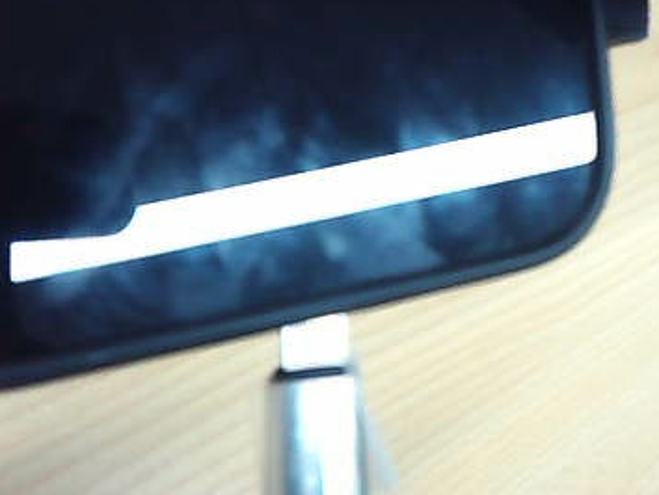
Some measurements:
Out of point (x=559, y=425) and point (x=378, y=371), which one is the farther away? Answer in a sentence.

It's point (x=559, y=425).

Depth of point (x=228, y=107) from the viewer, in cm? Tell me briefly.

8.1 cm.

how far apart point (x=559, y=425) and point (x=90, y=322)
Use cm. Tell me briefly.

18.4 cm

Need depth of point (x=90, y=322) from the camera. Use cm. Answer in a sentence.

The camera is 7.6 cm from point (x=90, y=322).

